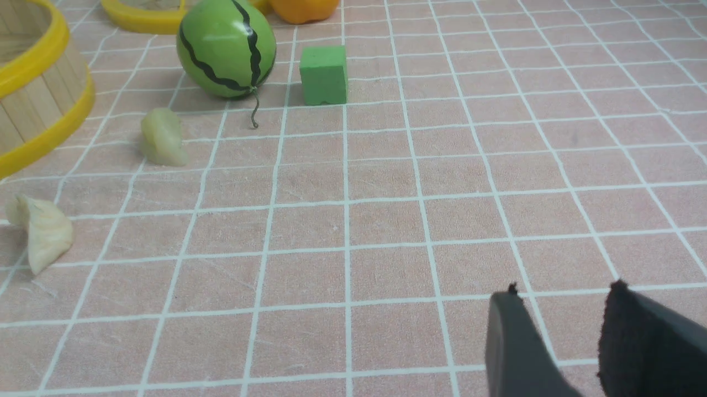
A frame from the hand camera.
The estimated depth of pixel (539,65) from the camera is 0.45 m.
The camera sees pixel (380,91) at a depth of 0.43 m.
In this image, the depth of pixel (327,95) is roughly 0.41 m.
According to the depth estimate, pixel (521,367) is 0.08 m from the camera.
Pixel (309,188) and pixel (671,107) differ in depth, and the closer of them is pixel (309,188).
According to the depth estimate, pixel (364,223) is 0.31 m from the camera.
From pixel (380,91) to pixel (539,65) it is 0.15 m.
